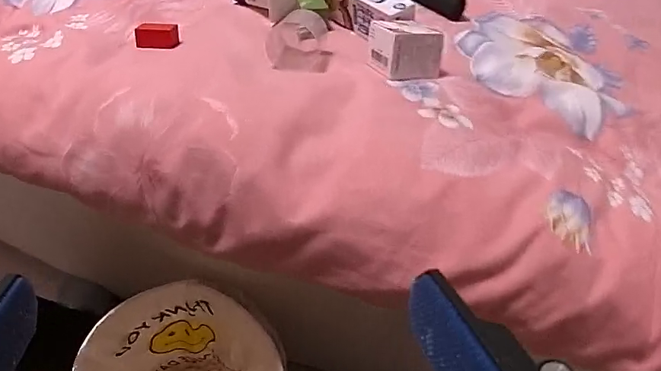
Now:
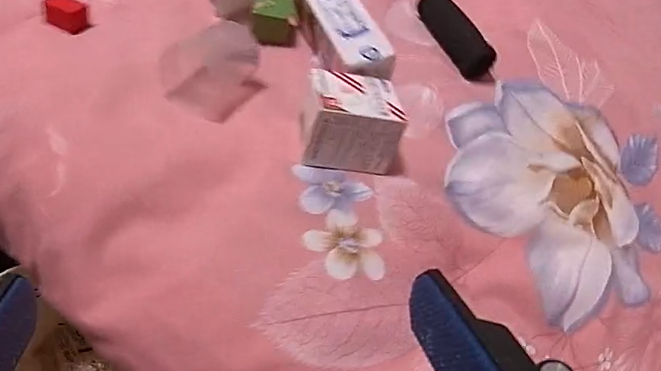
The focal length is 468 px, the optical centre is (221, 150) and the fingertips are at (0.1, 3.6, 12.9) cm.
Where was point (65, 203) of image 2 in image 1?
[245, 141]
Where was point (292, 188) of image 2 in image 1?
[395, 91]
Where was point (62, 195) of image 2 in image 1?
[240, 136]
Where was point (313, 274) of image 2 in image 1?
[437, 128]
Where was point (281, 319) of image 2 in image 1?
[436, 157]
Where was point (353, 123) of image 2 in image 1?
[416, 40]
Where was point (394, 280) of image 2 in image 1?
[479, 127]
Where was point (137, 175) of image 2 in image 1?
[290, 108]
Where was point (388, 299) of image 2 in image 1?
[484, 134]
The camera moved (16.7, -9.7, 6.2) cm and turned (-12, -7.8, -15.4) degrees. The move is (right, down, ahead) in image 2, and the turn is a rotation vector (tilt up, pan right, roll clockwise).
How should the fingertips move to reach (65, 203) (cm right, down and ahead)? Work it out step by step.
In image 1: (245, 141)
Lens distortion: small
With the camera's turn undone = (245, 141) rotated by (12, 7.8, 15.4) degrees = (326, 57)
Shift in x = 326 - 65 = 261 px
Pixels from centre = 326 - 221 = 105 px
Depth = (focal length * move right - pixels from centre * move ahead) / shift = (468 * 16.7 - 105 * 6.2) / 261 = (7815.6 - 651) / 261 = 7164.6 / 261 = 27.5 cm
Right of the camera ~ -9.6 cm
Down from the camera ~ 3.2 cm
Offset = (right, down, depth) - fingertips = (-9.6, 3.2, 27.5) - (0.1, 3.6, 12.9) = (-9.7, -0.4, 14.6) cm
Would the fingertips close on that exact spot? no
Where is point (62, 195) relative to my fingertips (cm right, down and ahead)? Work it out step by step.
In image 1: (240, 136)
Lens distortion: small
With the camera's turn undone = (240, 136) rotated by (12, 7.8, 15.4) degrees = (322, 51)
Shift in x = 322 - 62 = 260 px
Pixels from centre = 322 - 221 = 101 px
Depth = (focal length * move right - pixels from centre * move ahead) / shift = (468 * 16.7 - 101 * 6.2) / 260 = (7815.6 - 626.2) / 260 = 7189.4 / 260 = 27.7 cm
Right of the camera ~ -9.8 cm
Down from the camera ~ 2.8 cm
Offset = (right, down, depth) - fingertips = (-9.8, 2.8, 27.7) - (0.1, 3.6, 12.9) = (-9.9, -0.8, 14.8) cm
Would the fingertips close on that exact spot? no
